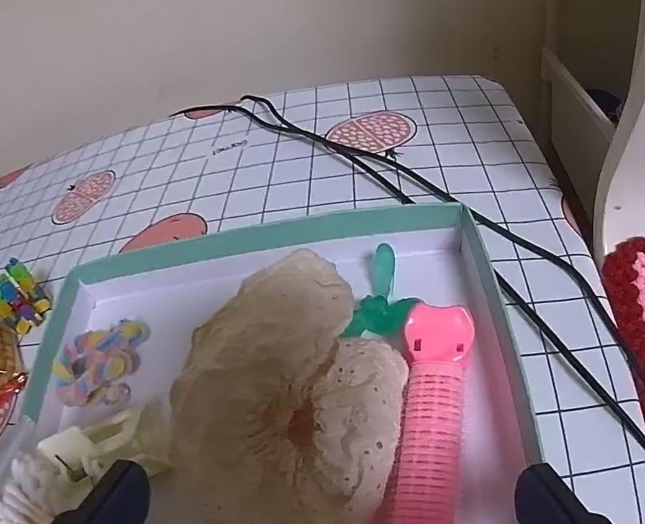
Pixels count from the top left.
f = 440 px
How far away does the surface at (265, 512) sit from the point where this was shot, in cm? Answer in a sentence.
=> The depth of the surface at (265, 512) is 13.0cm.
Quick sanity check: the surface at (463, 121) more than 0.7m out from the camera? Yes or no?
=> No
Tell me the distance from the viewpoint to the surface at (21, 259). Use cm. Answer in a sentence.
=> From the lens, the surface at (21, 259) is about 32.2cm away.
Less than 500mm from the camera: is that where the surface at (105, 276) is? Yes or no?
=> Yes
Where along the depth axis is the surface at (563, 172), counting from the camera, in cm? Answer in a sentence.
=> The distance between the lens and the surface at (563, 172) is 42.1cm.
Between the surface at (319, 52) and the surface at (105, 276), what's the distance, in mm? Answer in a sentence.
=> The distance separating the surface at (319, 52) and the surface at (105, 276) is roughly 333mm.
